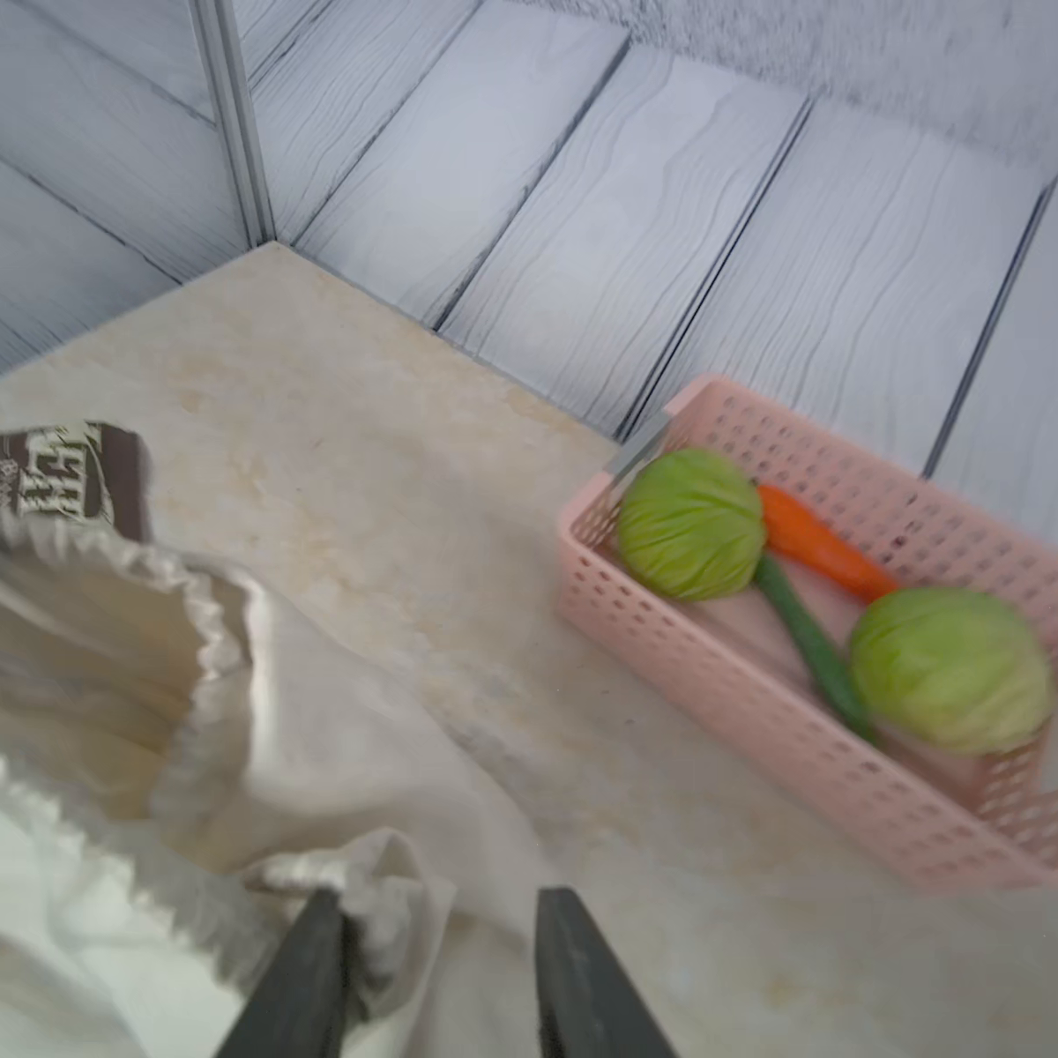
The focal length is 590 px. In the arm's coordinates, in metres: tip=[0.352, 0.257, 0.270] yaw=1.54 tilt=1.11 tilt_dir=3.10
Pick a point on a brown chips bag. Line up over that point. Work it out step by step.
Brown chips bag: pixel (70, 472)
Where the gripper would land: (429, 996)
Gap right in the picture ~ -0.265 m
Gap up in the picture ~ 0.285 m
Picture right, in the arm's axes = (cos(yaw), sin(yaw)) = (cos(1.54), sin(1.54)) = (0.031, 1.000)
Picture up, in the arm's axes = (-sin(yaw), cos(yaw)) = (-1.000, 0.031)
Move = gap right * picture right + gap up * picture up = -0.265 * (0.031, 1.000) + 0.285 * (-1.000, 0.031) = (-0.293, -0.256) m
New position = tip + move = (0.352, 0.257) + (-0.293, -0.256) = (0.059, 0.001) m
Length of the move = sqrt((-0.293)**2 + (-0.256)**2) = 0.389 m
Already lined up (within 0.02 m)? 0.389 >= 0.02, so no
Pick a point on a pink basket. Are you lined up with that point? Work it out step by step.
Pink basket: pixel (964, 824)
Where the gripper would land: (429, 996)
Gap right in the picture ~ 0.244 m
Gap up in the picture ~ 0.061 m
Picture right, in the arm's axes = (cos(yaw), sin(yaw)) = (cos(1.54), sin(1.54)) = (0.031, 1.000)
Picture up, in the arm's axes = (-sin(yaw), cos(yaw)) = (-1.000, 0.031)
Move = gap right * picture right + gap up * picture up = 0.244 * (0.031, 1.000) + 0.061 * (-1.000, 0.031) = (-0.053, 0.246) m
New position = tip + move = (0.352, 0.257) + (-0.053, 0.246) = (0.299, 0.503) m
Length of the move = sqrt((-0.053)**2 + 0.246**2) = 0.252 m
Lined up (within 0.02 m)? 0.252 >= 0.02, so no
